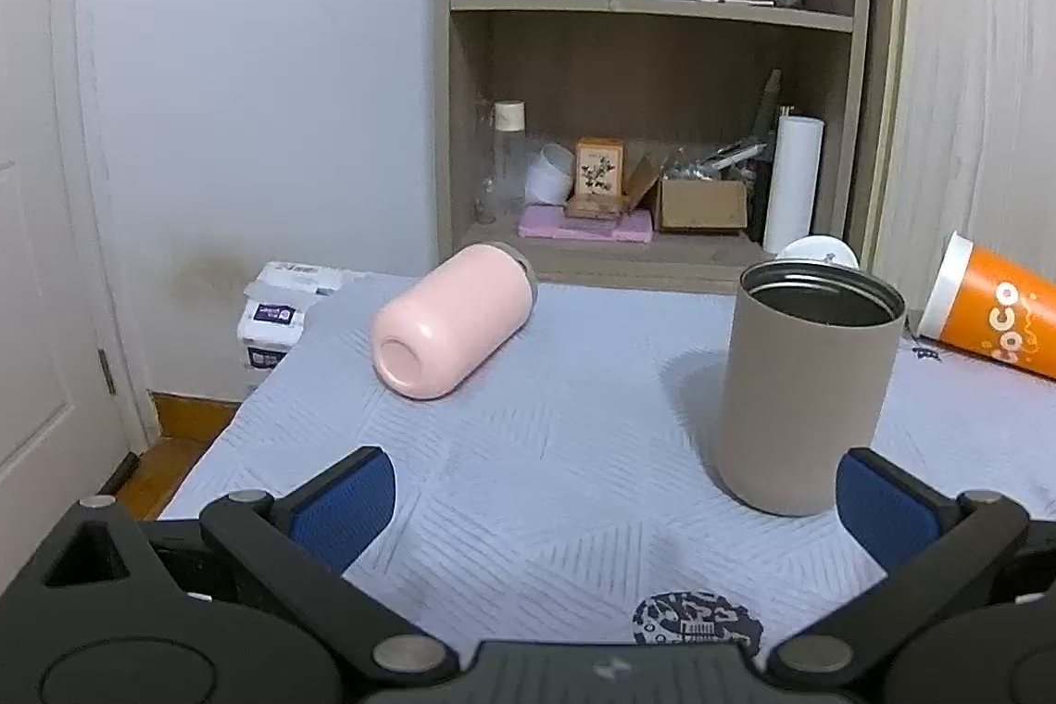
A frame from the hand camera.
> Which direction should the orange paper cup at pixel (x=993, y=308) be pushed, toward the camera or away from the camera, so it ends up the same distance from the lens as the plain grey-brown cup at pixel (x=812, y=345)?
Toward the camera.
> If the hand sits mid-frame, which side of it, right or left, has less room to spare because of the orange paper cup at pixel (x=993, y=308)?
Right.
> Someone ordered these by distance from the lens, farthest first: the orange paper cup at pixel (x=993, y=308), then the plain grey-brown cup at pixel (x=812, y=345). Is that wrong or correct?
Correct.
> If the arms must not cross, with one working from the image's left and the other from its right, which object goes to the left arm, the pink bottle at pixel (x=437, y=333) or the plain grey-brown cup at pixel (x=812, y=345)?
The pink bottle.
> Which direction, left or right in the image, do you nudge the pink bottle at pixel (x=437, y=333) to move it farther from the orange paper cup at pixel (x=993, y=308)?
Left.
